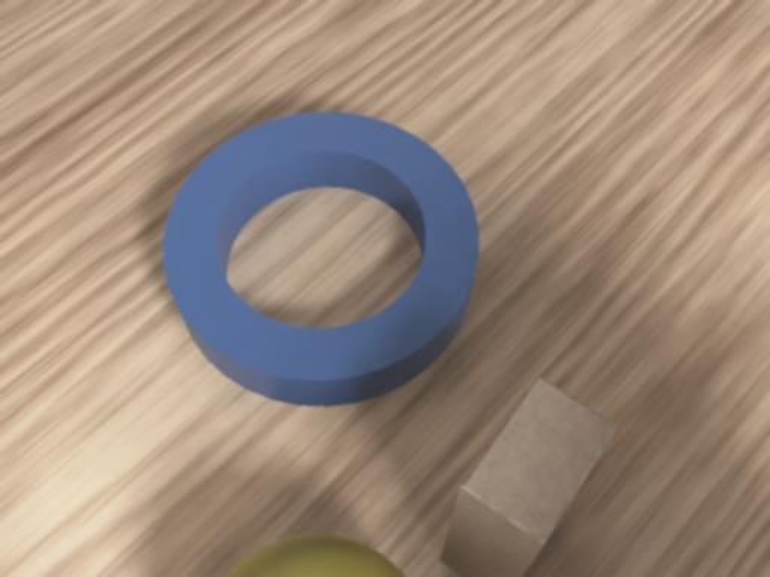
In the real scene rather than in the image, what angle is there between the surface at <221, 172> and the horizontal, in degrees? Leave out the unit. 0
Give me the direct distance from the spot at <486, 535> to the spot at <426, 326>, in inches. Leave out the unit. 4
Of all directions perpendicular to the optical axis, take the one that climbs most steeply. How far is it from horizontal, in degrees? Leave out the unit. 29
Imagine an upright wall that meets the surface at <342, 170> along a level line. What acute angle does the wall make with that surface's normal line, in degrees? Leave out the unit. 90
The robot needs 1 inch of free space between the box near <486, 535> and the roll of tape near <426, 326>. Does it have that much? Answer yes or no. Yes
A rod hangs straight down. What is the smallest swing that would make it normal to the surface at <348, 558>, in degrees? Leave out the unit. 48
